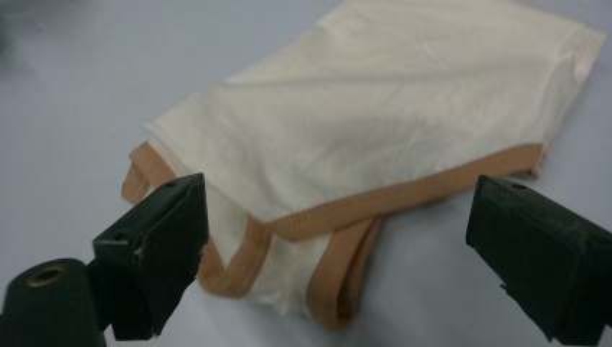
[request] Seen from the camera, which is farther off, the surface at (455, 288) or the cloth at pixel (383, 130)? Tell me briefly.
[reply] The cloth at pixel (383, 130), I'd say.
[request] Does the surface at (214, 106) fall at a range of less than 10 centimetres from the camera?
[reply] no
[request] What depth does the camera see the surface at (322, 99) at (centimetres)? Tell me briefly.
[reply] Its depth is about 18.6 centimetres.
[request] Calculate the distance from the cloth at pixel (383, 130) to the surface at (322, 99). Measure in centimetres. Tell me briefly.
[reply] Roughly 4.1 centimetres.
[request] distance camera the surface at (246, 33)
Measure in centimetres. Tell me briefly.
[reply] 23.9 centimetres from the camera.
